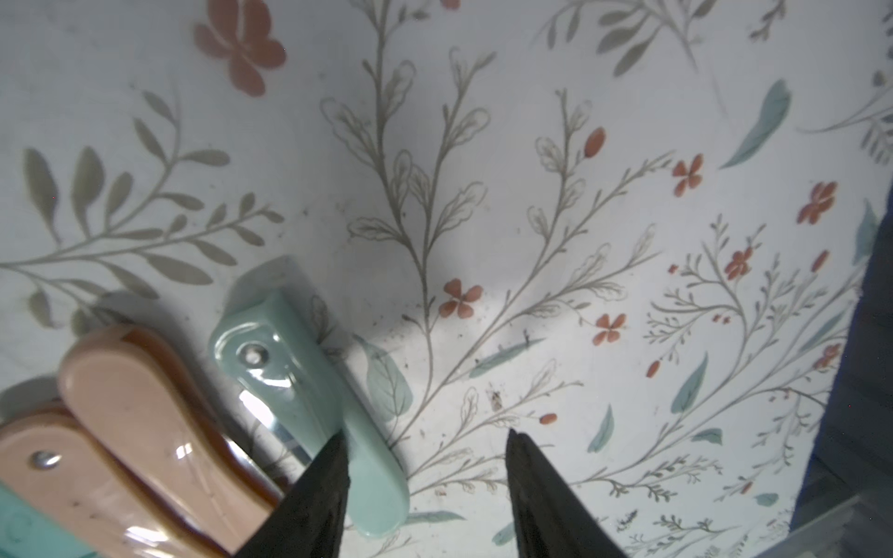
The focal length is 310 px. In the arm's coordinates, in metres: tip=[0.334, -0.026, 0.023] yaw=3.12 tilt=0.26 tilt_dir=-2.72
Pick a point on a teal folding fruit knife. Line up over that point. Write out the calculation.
Teal folding fruit knife: pixel (265, 349)
Spot straight below the gripper: (422, 408)
Offset right in the picture: about -0.044 m
Offset up in the picture: about 0.035 m
Picture right, in the arm's axes = (cos(yaw), sin(yaw)) = (cos(3.12), sin(3.12)) = (-1.000, 0.022)
Picture up, in the arm's axes = (-sin(yaw), cos(yaw)) = (-0.022, -1.000)
Move = offset right * picture right + offset up * picture up = -0.044 * (-1.000, 0.022) + 0.035 * (-0.022, -1.000) = (0.043, -0.036) m
Goal = tip + move = (0.334, -0.026) + (0.043, -0.036) = (0.377, -0.062) m
Length of the move = sqrt(0.043^2 + (-0.036)^2) = 0.056 m
Lined up already (within 0.02 m)? 0.056 >= 0.02, so no
